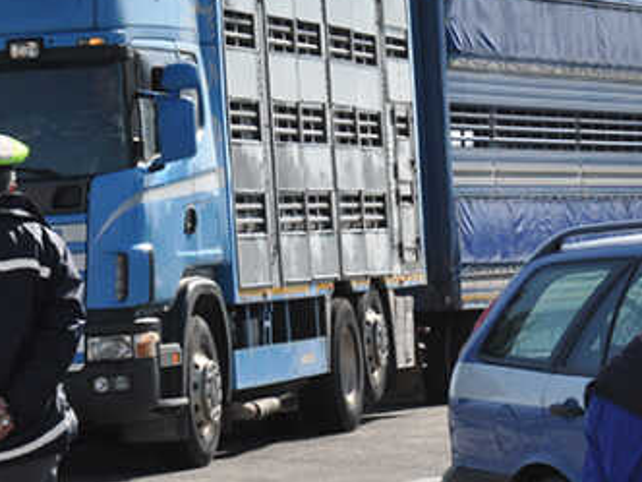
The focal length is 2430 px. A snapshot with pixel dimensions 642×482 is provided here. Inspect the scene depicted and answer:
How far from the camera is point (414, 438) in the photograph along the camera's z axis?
20.3 meters

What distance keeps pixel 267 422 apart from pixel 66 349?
49.2 feet

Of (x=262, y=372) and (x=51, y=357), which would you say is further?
(x=262, y=372)

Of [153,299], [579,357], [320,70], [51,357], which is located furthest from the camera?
[320,70]

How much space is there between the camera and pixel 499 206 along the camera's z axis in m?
24.7

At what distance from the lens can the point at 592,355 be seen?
937 centimetres

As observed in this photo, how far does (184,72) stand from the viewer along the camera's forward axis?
55.0 ft

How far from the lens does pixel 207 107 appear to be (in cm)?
1810

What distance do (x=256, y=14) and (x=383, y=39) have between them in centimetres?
330

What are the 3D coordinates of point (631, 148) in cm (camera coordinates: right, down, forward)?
(351, -105, 2768)

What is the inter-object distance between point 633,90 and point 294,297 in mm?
9125

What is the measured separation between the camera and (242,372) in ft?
61.1

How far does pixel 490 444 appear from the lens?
32.0 feet

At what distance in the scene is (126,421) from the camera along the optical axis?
16.8m

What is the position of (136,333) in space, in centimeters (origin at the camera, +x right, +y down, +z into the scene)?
(-127, 64, 1661)

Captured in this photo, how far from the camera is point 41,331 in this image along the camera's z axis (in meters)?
7.87

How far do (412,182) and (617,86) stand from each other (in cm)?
524

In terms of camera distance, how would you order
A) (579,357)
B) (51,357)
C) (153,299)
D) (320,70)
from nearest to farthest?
(51,357)
(579,357)
(153,299)
(320,70)

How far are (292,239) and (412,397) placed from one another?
6254 mm

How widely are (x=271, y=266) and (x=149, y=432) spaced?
246cm

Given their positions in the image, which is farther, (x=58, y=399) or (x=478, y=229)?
(x=478, y=229)

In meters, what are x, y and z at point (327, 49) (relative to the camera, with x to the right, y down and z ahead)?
(0.06, -1.65, 21.05)

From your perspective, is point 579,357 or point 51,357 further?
point 579,357
